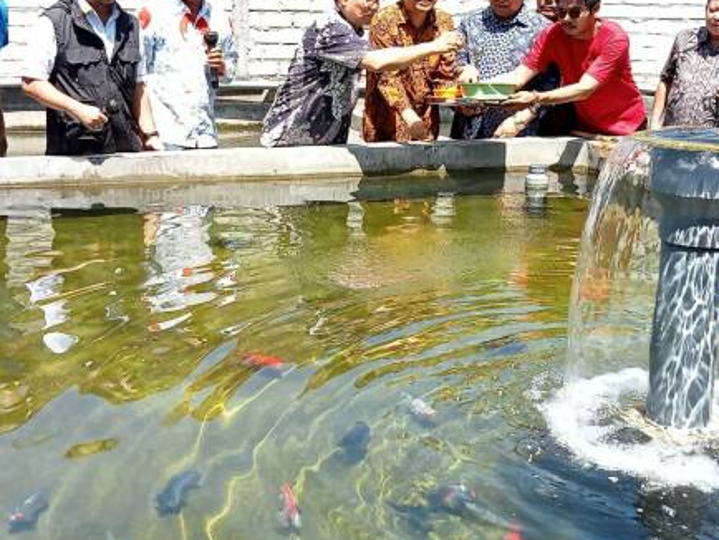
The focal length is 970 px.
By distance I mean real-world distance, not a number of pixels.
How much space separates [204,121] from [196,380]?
2992 millimetres

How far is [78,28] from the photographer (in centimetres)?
548

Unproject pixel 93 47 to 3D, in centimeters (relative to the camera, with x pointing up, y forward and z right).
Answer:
(129, 554, -154)

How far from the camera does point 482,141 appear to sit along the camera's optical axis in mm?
6765

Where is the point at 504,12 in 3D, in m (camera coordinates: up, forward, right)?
(1.80, 6.66, 1.01)

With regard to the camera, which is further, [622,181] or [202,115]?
[202,115]

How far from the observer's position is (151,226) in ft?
18.2

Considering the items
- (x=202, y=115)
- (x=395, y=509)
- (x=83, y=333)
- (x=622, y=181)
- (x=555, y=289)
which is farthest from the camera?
(x=202, y=115)

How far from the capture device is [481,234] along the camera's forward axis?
556 cm

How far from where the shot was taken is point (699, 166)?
2845 millimetres

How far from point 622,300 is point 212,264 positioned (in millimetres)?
2023

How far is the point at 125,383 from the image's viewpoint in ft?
11.6

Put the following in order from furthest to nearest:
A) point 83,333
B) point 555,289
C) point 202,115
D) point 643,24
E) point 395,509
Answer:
point 643,24 > point 202,115 > point 555,289 > point 83,333 > point 395,509

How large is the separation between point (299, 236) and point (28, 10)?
396 inches

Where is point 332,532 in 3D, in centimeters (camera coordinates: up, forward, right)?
(-71, 265, -7)

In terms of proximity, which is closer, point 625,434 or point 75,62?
point 625,434

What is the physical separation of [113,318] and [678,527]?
2446 mm

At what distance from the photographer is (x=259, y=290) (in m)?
4.54

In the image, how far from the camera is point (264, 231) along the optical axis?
218 inches

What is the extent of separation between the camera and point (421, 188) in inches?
258

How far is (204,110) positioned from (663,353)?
12.7 ft

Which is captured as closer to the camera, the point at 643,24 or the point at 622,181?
the point at 622,181

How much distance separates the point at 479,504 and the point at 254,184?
12.9ft
